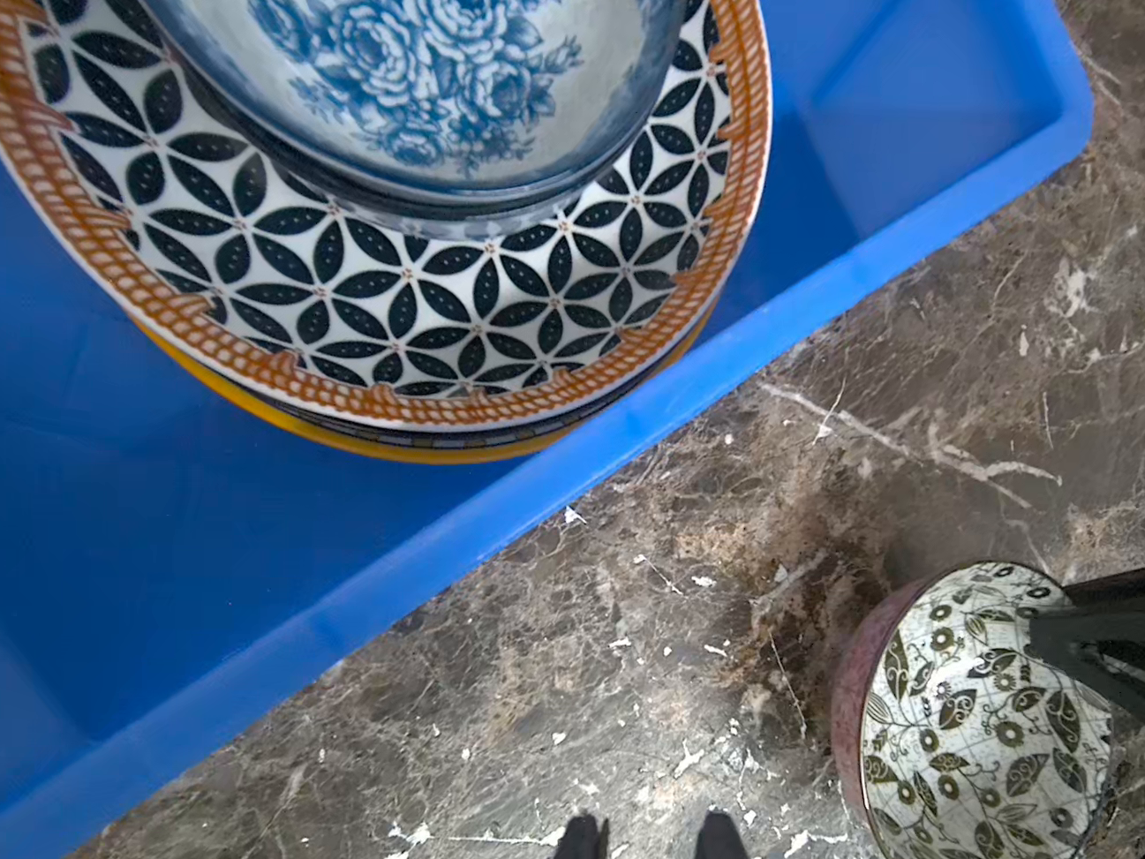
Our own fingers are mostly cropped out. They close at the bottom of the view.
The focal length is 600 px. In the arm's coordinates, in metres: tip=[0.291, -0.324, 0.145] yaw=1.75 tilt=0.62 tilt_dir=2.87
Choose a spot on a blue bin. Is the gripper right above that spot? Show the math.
Blue bin: pixel (94, 563)
Spot straight below the gripper: (534, 689)
Error right in the picture ≈ -0.133 m
Error up in the picture ≈ 0.044 m
Picture right, in the arm's axes = (cos(yaw), sin(yaw)) = (cos(1.75), sin(1.75)) = (-0.178, 0.984)
Picture up, in the arm's axes = (-sin(yaw), cos(yaw)) = (-0.984, -0.178)
Move = error right × picture right + error up × picture up = -0.133 × (-0.178, 0.984) + 0.044 × (-0.984, -0.178) = (-0.020, -0.139) m
Target = tip + move = (0.291, -0.324) + (-0.020, -0.139) = (0.271, -0.463) m
Length of the move = √((-0.020)² + (-0.139)²) = 0.140 m
Lined up (within 0.02 m)? 0.140 ≥ 0.02, so no
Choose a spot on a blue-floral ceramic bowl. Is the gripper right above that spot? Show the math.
Blue-floral ceramic bowl: pixel (447, 103)
Spot straight below the gripper: (534, 689)
Error right in the picture ≈ -0.034 m
Error up in the picture ≈ 0.164 m
Picture right, in the arm's axes = (cos(yaw), sin(yaw)) = (cos(1.75), sin(1.75)) = (-0.178, 0.984)
Picture up, in the arm's axes = (-sin(yaw), cos(yaw)) = (-0.984, -0.178)
Move = error right × picture right + error up × picture up = -0.034 × (-0.178, 0.984) + 0.164 × (-0.984, -0.178) = (-0.155, -0.063) m
Target = tip + move = (0.291, -0.324) + (-0.155, -0.063) = (0.136, -0.387) m
Length of the move = √((-0.155)² + (-0.063)²) = 0.167 m
Lined up (within 0.02 m)? 0.167 ≥ 0.02, so no
